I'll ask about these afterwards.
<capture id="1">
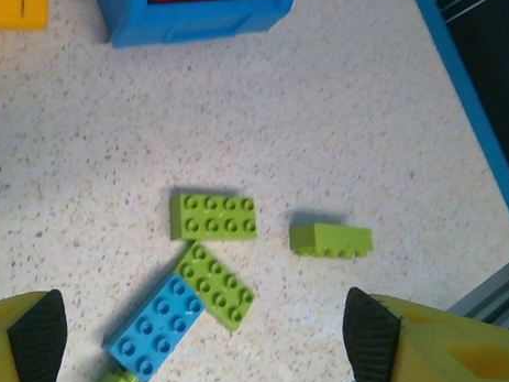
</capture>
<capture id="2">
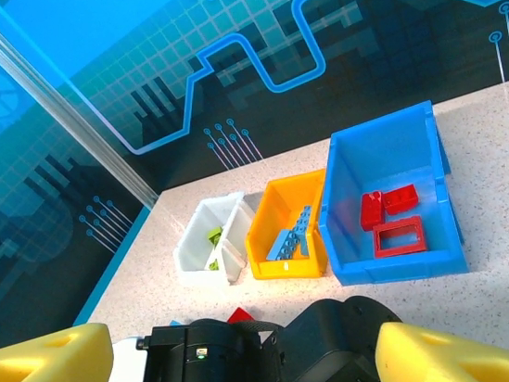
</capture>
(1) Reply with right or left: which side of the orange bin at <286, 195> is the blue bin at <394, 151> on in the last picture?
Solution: right
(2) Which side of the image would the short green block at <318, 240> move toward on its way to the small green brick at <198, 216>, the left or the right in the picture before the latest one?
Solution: left
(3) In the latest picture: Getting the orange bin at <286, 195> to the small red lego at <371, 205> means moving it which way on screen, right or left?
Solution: right
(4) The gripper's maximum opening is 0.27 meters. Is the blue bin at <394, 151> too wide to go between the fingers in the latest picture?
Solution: nope
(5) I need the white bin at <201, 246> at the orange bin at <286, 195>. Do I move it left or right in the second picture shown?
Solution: right
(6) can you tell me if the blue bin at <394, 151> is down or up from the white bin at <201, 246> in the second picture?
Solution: up
